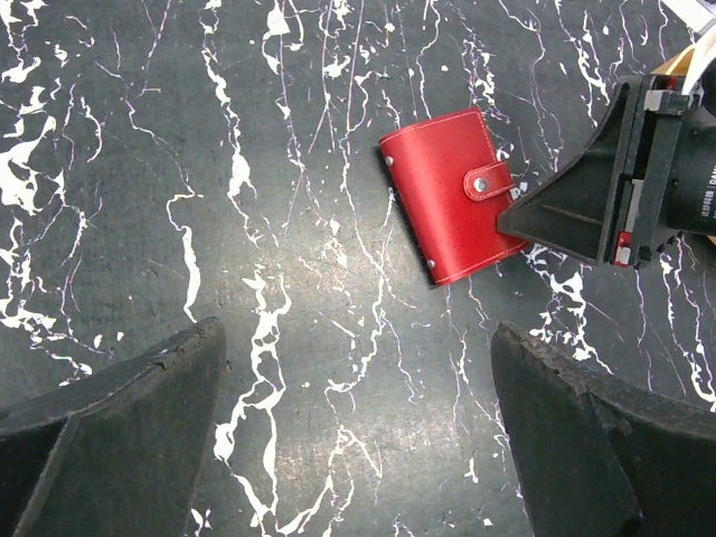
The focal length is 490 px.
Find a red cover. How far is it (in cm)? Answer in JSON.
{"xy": [451, 178], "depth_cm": 31.8}
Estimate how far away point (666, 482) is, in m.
0.064
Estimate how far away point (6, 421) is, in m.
0.073
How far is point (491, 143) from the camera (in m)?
0.336
